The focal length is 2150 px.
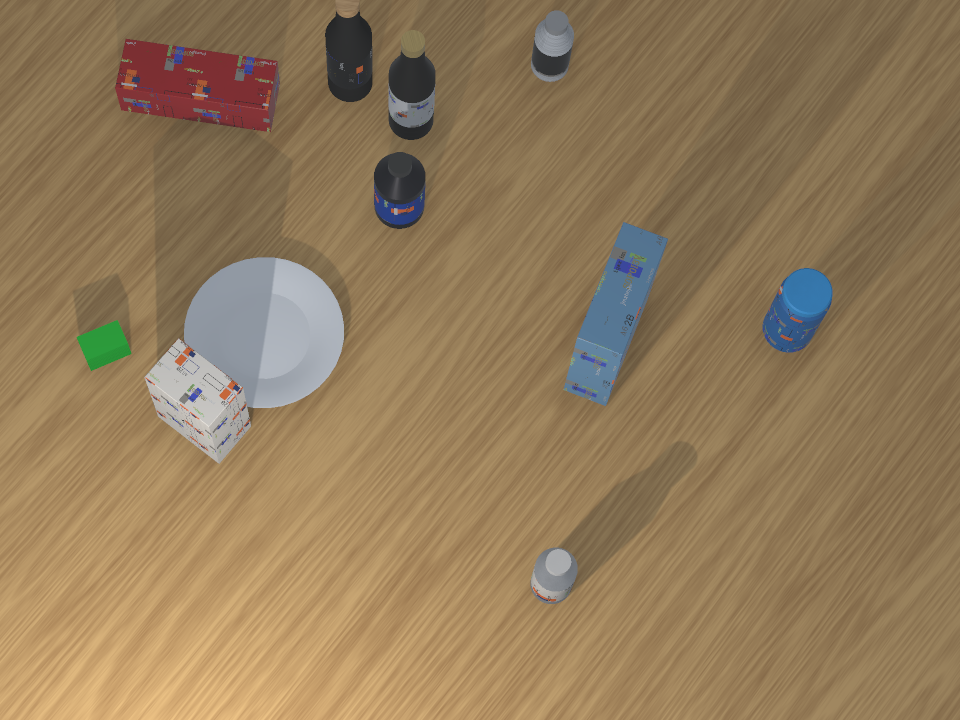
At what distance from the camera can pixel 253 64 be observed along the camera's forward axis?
2805 mm

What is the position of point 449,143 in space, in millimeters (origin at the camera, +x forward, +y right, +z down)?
(2857, -41, -288)

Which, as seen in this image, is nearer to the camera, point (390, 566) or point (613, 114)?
point (390, 566)

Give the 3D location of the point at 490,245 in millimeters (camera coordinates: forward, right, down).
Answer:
(2814, 14, -150)

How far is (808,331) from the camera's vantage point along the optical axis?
2704mm

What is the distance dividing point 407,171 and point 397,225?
0.132 m

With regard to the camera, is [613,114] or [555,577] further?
[613,114]

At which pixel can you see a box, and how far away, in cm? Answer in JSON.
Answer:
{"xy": [198, 400], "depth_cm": 255.8}

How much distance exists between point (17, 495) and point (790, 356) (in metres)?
1.001

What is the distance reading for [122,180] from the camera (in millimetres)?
2821

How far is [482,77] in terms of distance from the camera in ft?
9.480

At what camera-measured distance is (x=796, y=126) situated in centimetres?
288.6

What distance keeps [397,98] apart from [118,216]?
399 millimetres

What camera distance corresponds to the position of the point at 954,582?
269.9cm

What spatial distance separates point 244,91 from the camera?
2792 mm

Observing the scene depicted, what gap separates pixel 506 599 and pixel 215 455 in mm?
404

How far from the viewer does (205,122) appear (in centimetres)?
285.1
